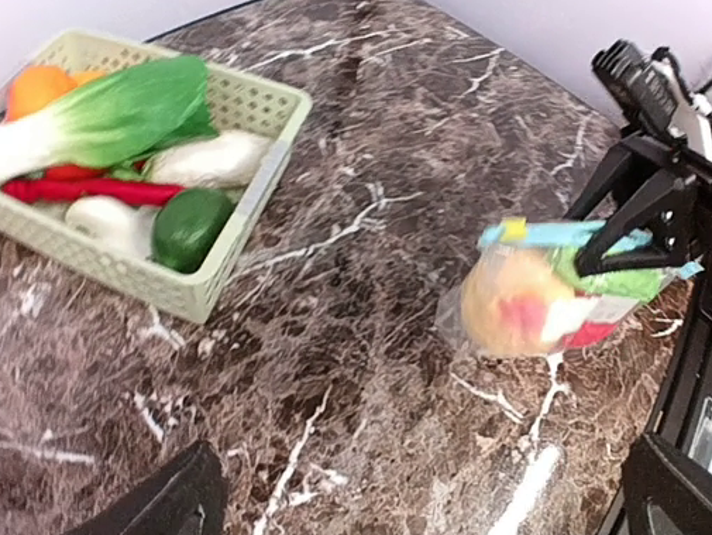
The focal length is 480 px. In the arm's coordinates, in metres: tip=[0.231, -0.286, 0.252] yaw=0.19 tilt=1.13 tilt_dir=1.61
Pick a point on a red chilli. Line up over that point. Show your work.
Red chilli: pixel (89, 191)
Going straight down, the gripper lands at: (310, 520)
Offset right in the picture ≈ -0.216 m
Offset up in the picture ≈ 0.211 m
Picture right, in the arm's axes = (cos(yaw), sin(yaw)) = (cos(0.19), sin(0.19)) = (0.982, 0.189)
Picture up, in the arm's axes = (-sin(yaw), cos(yaw)) = (-0.189, 0.982)
Move = offset right * picture right + offset up * picture up = -0.216 * (0.982, 0.189) + 0.211 * (-0.189, 0.982) = (-0.252, 0.166) m
Target = tip + move = (0.231, -0.286) + (-0.252, 0.166) = (-0.021, -0.120) m
Length of the move = sqrt((-0.252)^2 + 0.166^2) = 0.302 m
Lined up already (within 0.02 m)? 0.302 >= 0.02, so no
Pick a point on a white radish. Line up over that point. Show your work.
White radish: pixel (209, 155)
Going straight down, the gripper lands at: (310, 520)
Offset right in the picture ≈ -0.122 m
Offset up in the picture ≈ 0.262 m
Picture right, in the arm's axes = (cos(yaw), sin(yaw)) = (cos(0.19), sin(0.19)) = (0.982, 0.189)
Picture up, in the arm's axes = (-sin(yaw), cos(yaw)) = (-0.189, 0.982)
Move = offset right * picture right + offset up * picture up = -0.122 * (0.982, 0.189) + 0.262 * (-0.189, 0.982) = (-0.169, 0.234) m
Target = tip + move = (0.231, -0.286) + (-0.169, 0.234) = (0.062, -0.052) m
Length of the move = sqrt((-0.169)^2 + 0.234^2) = 0.289 m
Lined up already (within 0.02 m)? 0.289 >= 0.02, so no
